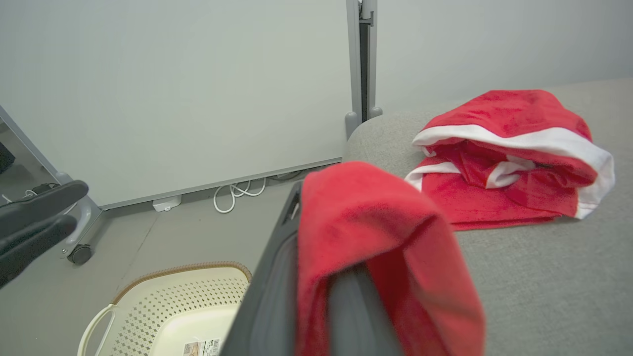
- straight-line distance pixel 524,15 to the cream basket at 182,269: 105.8 centimetres
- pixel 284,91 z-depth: 68.4 centimetres
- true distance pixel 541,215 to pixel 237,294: 55.0 centimetres
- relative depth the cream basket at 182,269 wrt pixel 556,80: -25.3 centimetres
